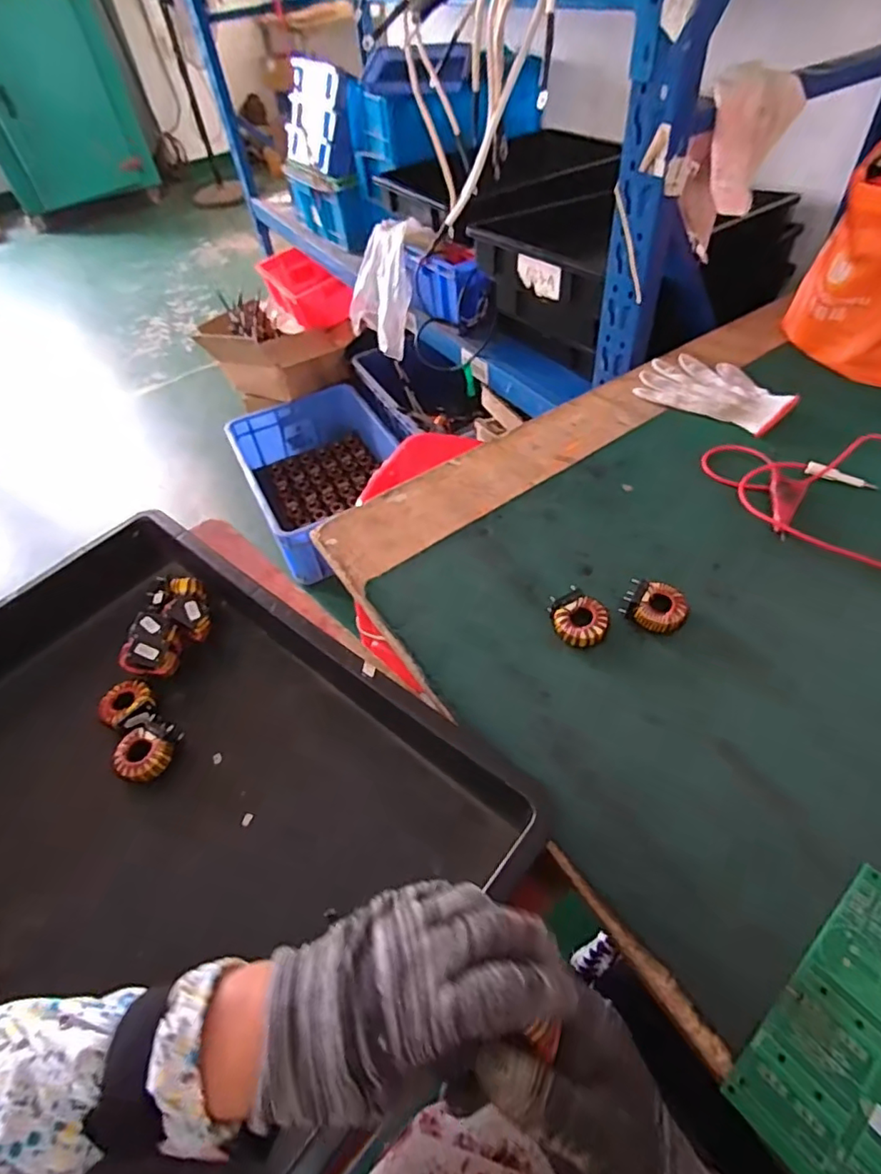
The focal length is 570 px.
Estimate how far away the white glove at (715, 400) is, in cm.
75.7
